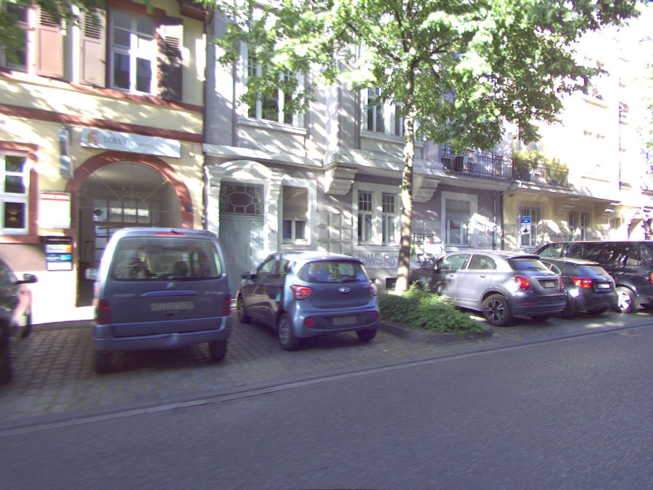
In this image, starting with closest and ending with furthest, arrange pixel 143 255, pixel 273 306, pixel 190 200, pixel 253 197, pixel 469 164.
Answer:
pixel 143 255 → pixel 273 306 → pixel 190 200 → pixel 253 197 → pixel 469 164

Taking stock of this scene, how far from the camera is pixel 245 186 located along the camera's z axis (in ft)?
47.0

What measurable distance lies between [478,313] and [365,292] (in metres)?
4.00

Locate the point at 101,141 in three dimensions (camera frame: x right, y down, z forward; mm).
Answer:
(-5654, -2495, 10350)

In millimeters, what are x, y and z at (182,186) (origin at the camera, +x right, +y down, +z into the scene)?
(-4021, -1555, 11402)

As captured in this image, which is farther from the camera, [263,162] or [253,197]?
[253,197]

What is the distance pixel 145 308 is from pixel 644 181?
96.1 ft

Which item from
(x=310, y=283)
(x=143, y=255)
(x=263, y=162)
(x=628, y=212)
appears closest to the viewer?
(x=143, y=255)

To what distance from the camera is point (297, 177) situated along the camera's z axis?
1309 centimetres

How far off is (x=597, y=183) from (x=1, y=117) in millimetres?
23870

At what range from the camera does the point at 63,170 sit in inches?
398

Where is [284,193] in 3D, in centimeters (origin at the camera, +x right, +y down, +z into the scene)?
(-134, -160, 1306)

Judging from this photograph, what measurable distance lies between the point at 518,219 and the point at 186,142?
13819mm

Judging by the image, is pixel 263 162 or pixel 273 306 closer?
pixel 273 306

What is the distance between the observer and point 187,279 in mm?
5303

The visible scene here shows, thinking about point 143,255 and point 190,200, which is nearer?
point 143,255

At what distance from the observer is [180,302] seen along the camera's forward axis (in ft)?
17.0

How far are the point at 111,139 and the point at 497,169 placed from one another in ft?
48.5

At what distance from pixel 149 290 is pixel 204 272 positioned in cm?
69

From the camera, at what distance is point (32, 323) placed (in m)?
7.68

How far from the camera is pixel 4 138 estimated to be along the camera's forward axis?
959 centimetres

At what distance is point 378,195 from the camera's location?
14.6 meters

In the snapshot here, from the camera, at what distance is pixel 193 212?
11.5m
